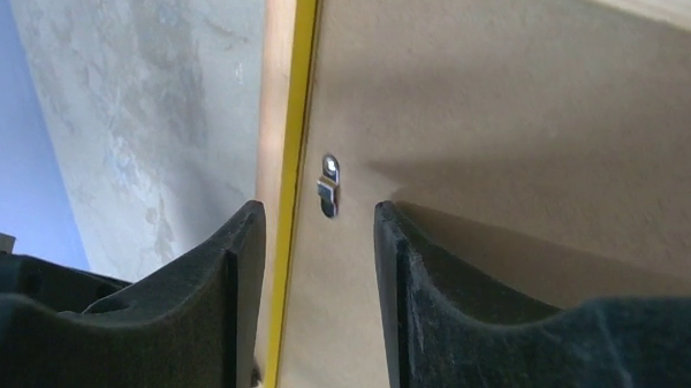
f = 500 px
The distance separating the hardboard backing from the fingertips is 7 cm.
